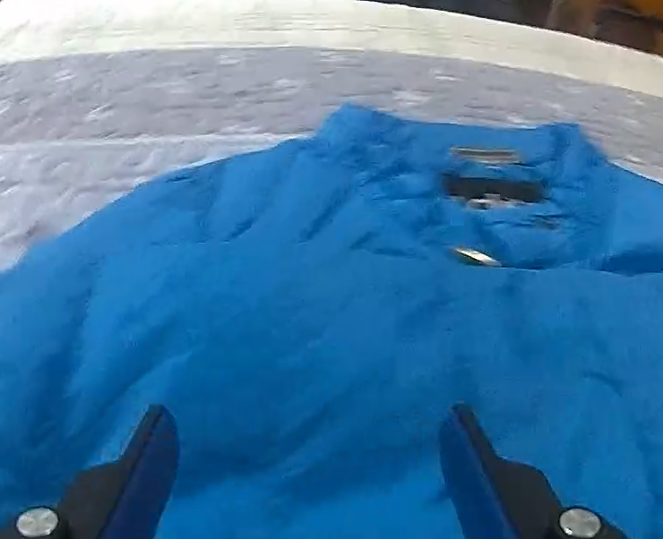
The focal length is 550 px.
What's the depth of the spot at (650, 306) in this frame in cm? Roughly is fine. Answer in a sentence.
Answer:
The camera is 22 cm from the spot at (650, 306).
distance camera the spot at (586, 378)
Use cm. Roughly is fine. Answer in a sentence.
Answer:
I'd say 19 cm.
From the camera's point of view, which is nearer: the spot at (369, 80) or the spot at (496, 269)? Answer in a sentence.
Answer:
Pretty sure it's the spot at (496, 269).
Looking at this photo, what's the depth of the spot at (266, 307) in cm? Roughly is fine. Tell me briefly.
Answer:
18 cm or so.
